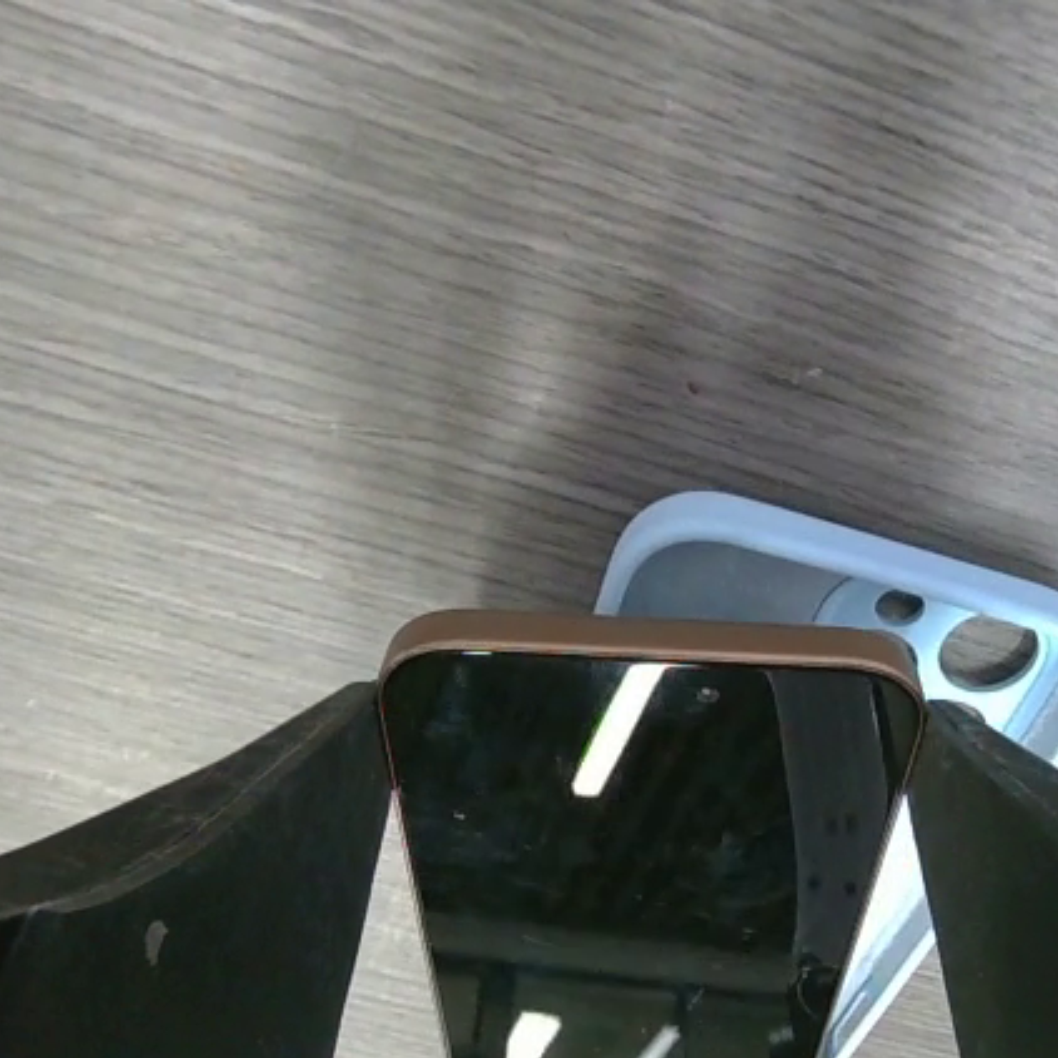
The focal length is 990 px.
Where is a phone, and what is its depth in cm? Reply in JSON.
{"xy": [648, 808], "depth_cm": 13.8}
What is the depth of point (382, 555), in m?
0.162
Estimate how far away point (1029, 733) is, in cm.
17.5
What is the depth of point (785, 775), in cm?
13.4
